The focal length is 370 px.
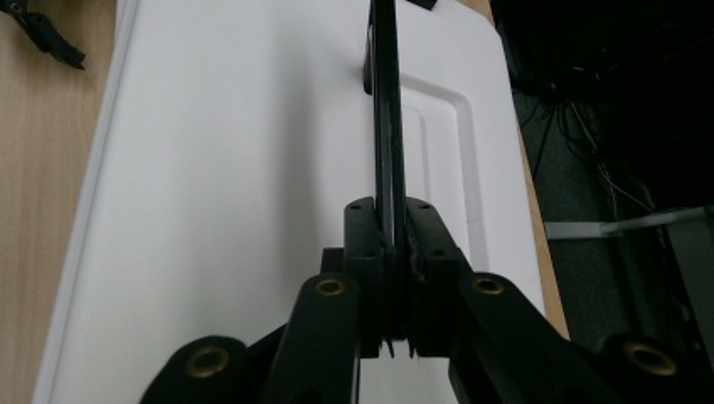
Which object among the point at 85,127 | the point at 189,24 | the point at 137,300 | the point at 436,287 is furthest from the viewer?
the point at 85,127

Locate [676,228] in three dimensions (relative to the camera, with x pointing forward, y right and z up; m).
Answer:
(1.279, 1.126, -0.093)

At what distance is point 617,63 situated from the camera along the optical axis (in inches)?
60.53

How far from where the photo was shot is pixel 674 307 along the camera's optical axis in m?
1.567

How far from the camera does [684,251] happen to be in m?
1.265

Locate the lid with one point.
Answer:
[236, 169]

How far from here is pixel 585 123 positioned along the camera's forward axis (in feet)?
5.279

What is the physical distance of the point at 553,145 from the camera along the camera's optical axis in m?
1.496

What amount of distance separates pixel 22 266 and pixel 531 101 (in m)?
1.637

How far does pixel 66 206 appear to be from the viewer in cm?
25.8

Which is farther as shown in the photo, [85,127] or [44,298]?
[85,127]

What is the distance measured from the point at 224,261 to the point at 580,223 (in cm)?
156.8

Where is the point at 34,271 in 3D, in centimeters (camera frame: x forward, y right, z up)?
(24.3, -21.5, -4.7)

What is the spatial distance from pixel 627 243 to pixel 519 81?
0.830m

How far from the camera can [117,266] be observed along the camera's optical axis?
17.0 centimetres

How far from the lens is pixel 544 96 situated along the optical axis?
1.500m

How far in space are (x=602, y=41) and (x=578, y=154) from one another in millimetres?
506

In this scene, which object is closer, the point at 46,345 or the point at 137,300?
the point at 137,300
